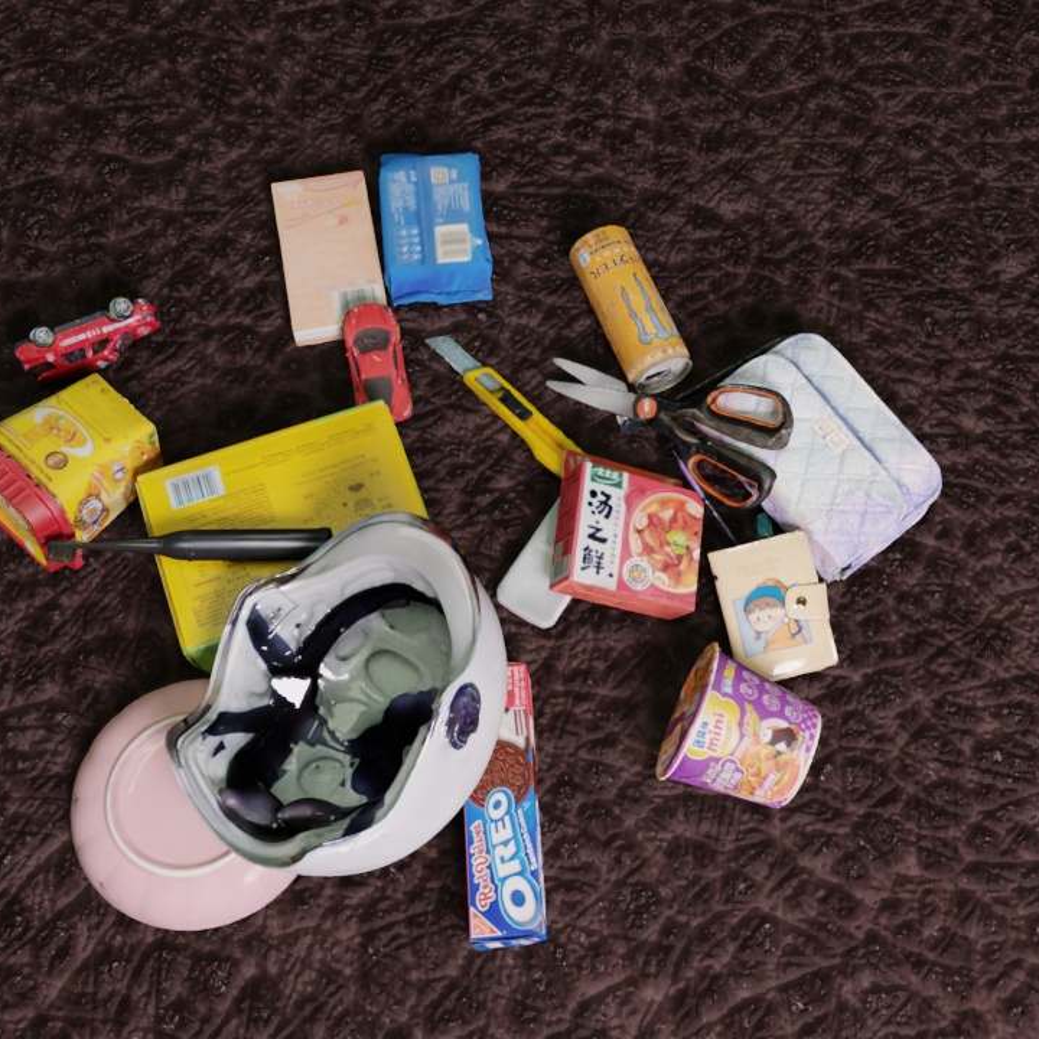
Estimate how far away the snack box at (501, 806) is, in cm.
100.6
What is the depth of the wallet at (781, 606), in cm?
107.0
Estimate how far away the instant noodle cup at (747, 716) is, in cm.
101.4
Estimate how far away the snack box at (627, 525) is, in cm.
107.7
